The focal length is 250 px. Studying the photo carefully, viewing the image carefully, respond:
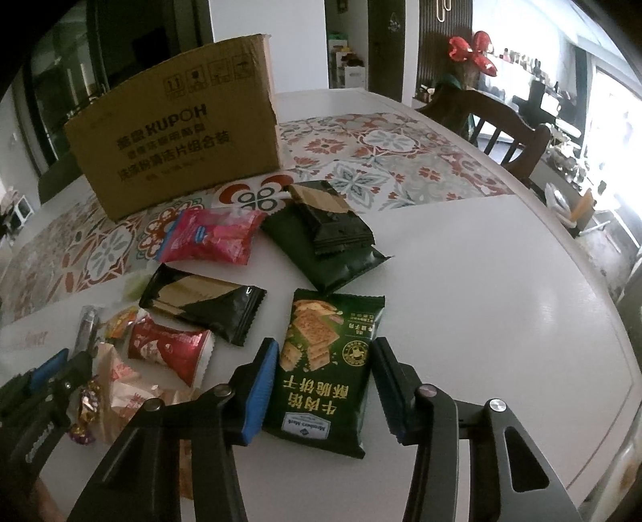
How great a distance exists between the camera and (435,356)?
0.397ft

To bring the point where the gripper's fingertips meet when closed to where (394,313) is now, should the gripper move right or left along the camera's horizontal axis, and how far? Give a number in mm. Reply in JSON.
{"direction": "right", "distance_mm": 39}

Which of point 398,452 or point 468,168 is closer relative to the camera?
point 398,452

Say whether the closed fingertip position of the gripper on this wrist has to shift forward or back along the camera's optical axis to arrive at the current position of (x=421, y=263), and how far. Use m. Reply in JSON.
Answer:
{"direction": "forward", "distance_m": 0.031}

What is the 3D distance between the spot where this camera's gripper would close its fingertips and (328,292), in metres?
0.029

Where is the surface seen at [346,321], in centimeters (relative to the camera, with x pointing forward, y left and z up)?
(12.4, -1.1, -2.3)

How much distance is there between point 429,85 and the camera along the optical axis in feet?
5.708

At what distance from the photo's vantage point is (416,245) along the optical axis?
17.1cm

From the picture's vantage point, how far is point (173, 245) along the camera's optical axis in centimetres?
15.7

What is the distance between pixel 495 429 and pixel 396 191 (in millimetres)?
204

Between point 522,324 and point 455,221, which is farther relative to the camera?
point 455,221

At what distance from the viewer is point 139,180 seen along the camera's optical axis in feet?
0.638

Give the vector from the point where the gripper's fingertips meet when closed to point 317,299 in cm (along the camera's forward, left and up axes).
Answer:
(0.6, 0.5, 2.4)

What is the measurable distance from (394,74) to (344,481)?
314.3 cm

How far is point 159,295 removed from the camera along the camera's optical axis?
14.1 centimetres

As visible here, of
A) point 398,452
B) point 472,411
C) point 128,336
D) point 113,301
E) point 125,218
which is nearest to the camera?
point 472,411

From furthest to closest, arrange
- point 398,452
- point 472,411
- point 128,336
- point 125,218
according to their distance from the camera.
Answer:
1. point 125,218
2. point 128,336
3. point 398,452
4. point 472,411

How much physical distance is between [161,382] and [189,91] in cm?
22.6

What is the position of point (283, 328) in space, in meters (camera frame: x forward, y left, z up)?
(0.135, 0.023, -0.029)

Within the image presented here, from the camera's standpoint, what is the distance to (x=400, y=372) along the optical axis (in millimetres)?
88

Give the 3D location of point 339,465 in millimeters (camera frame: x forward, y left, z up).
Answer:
(91, -7, -88)

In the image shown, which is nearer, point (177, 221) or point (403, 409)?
point (403, 409)

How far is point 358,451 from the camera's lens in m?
0.088

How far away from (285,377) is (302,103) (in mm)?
535

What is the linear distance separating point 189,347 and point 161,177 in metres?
0.194

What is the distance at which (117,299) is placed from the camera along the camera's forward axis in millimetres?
152

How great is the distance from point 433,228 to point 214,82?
0.733 feet
